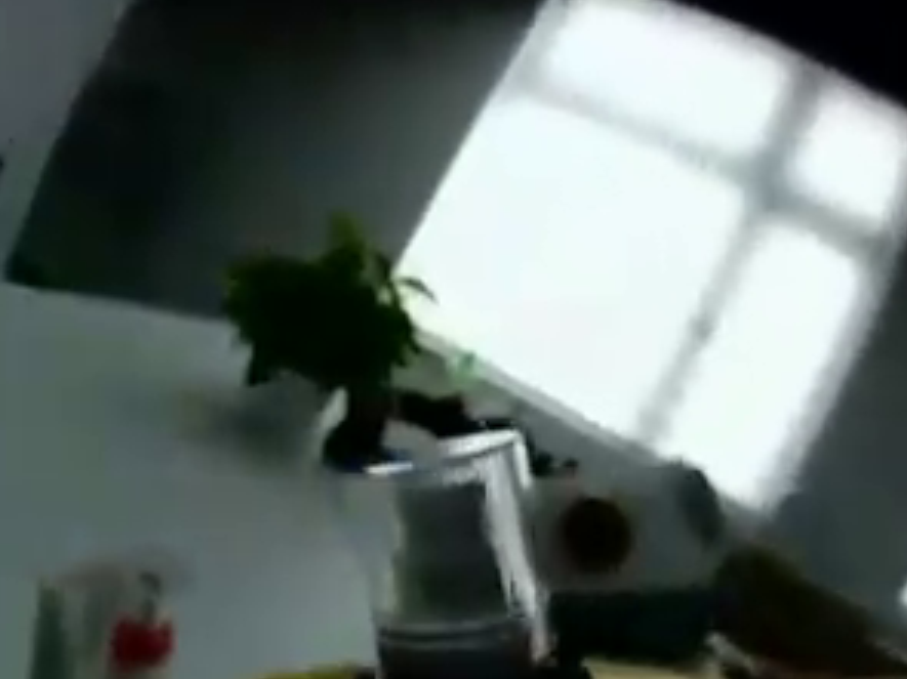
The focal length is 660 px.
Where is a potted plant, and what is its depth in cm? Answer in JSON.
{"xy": [321, 324], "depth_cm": 105.3}
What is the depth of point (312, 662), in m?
0.565
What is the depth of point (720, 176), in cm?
221.5
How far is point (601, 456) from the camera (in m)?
2.348
